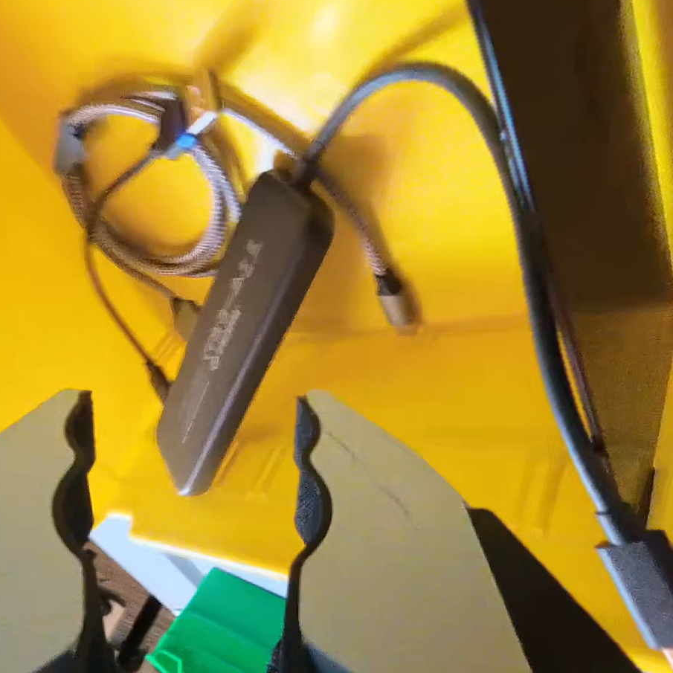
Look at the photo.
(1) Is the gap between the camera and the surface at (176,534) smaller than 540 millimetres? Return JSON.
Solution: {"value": true}
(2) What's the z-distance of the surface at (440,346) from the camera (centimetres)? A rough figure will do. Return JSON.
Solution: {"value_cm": 23}
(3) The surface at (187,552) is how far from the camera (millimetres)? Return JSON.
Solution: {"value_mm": 209}
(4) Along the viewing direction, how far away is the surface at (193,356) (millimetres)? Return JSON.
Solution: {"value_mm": 216}
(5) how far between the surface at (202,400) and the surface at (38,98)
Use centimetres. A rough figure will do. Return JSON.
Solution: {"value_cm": 12}
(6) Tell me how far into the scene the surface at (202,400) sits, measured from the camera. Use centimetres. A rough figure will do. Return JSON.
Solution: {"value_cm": 21}
